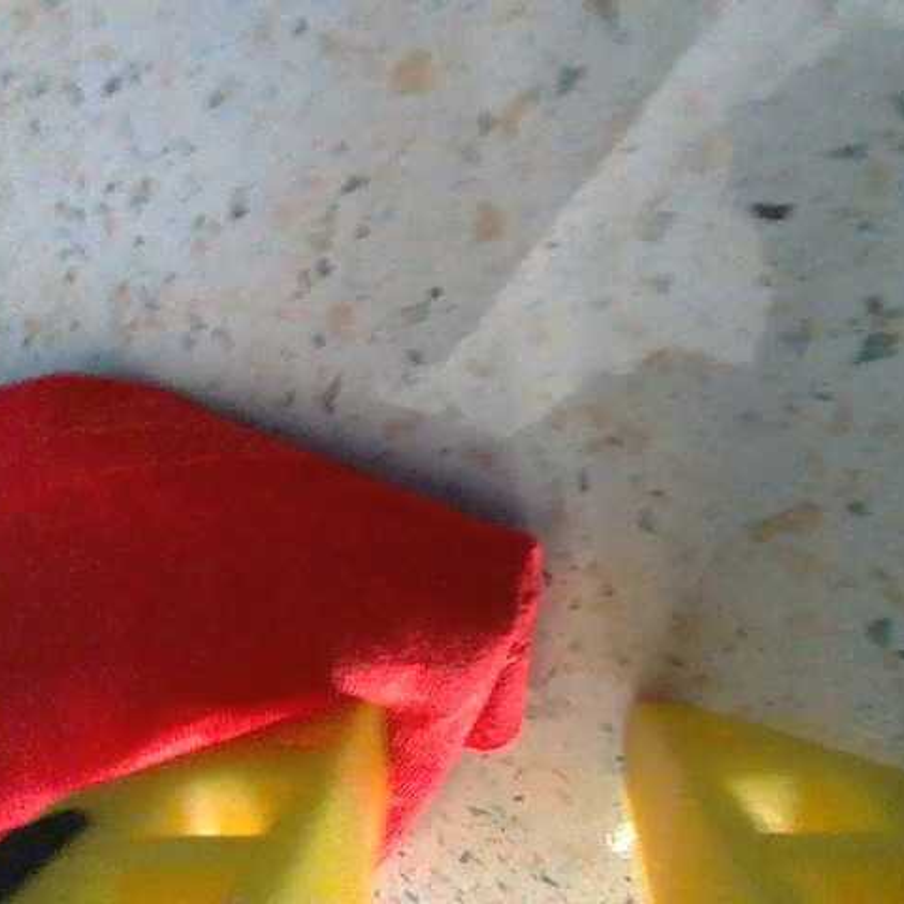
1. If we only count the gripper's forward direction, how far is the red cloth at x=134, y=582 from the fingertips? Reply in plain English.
10 mm from the fingertips.
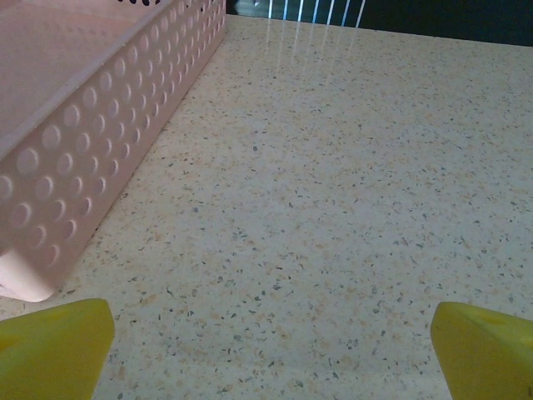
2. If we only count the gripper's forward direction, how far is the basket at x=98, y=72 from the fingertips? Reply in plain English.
91 mm from the fingertips.
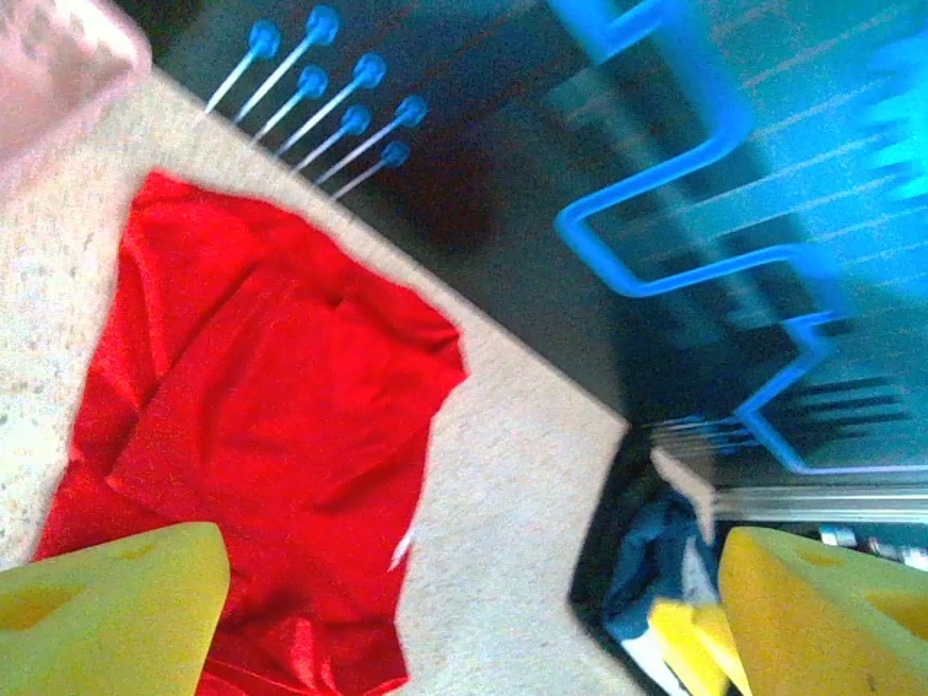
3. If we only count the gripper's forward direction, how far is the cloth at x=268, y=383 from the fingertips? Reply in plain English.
261 mm from the fingertips.
